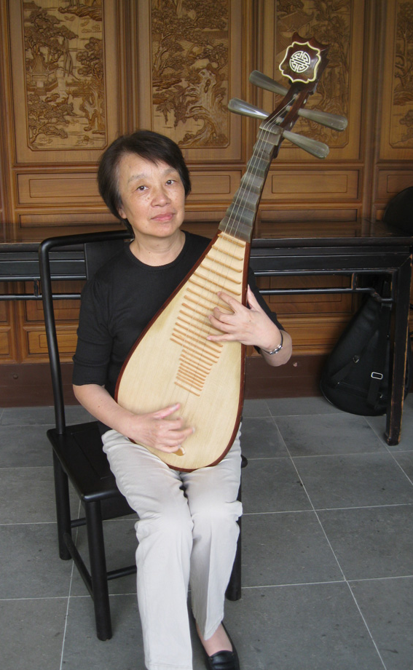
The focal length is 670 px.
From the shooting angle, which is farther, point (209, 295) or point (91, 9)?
point (91, 9)

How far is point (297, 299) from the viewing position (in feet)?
10.5

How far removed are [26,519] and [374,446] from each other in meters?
1.39

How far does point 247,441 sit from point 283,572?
0.86 meters

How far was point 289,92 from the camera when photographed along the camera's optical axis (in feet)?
4.91

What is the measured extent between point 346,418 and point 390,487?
0.61 meters

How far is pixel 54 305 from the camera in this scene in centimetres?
314

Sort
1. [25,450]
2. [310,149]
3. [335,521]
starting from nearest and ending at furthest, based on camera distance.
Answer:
[310,149], [335,521], [25,450]

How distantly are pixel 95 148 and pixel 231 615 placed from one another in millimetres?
2054

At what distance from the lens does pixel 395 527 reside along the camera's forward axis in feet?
7.20

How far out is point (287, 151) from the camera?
304cm

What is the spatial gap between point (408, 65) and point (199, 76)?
920 millimetres

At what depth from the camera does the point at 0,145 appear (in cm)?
295

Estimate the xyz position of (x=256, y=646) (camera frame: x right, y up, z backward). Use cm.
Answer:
(13, -78, -169)

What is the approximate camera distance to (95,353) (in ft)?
5.46

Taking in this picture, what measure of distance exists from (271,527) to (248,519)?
0.30 ft

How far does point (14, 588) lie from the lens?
1.91 metres

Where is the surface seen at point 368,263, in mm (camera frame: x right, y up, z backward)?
(624, 275, -2597)

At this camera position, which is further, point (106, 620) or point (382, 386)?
point (382, 386)

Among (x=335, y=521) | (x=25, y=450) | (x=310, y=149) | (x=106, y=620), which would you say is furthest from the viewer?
(x=25, y=450)

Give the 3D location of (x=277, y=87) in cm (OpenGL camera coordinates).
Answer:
(16, 55, -150)

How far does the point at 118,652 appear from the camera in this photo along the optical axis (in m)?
1.67

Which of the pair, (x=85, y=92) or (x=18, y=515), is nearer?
(x=18, y=515)
